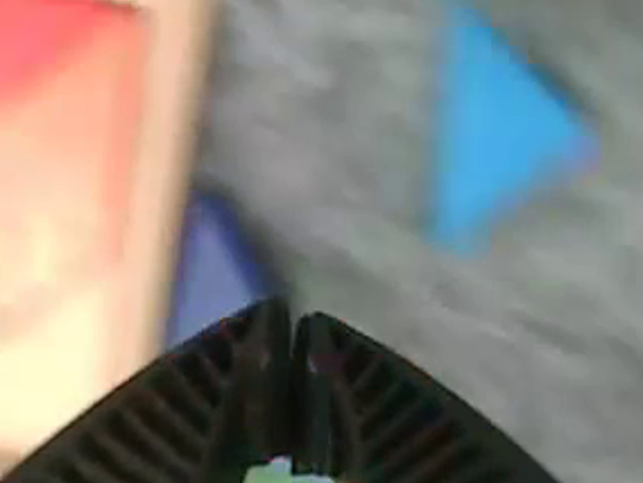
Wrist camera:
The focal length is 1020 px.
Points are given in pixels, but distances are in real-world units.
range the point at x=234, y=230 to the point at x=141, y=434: 4in
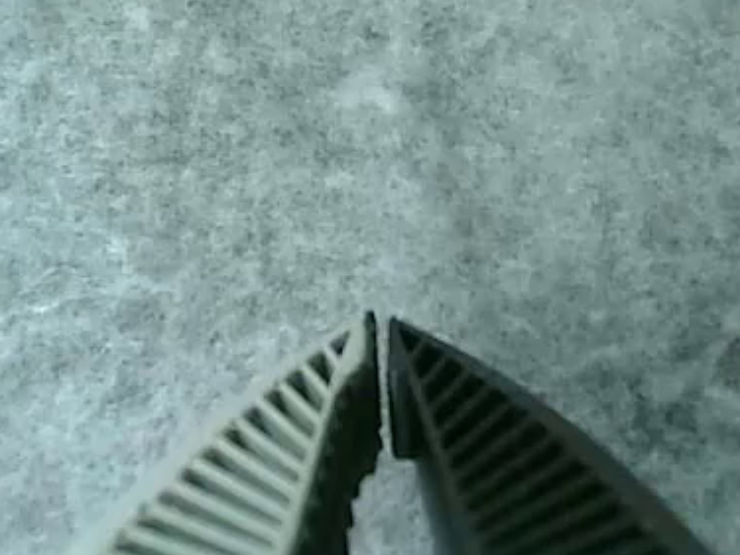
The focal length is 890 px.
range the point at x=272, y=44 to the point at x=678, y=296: 3in
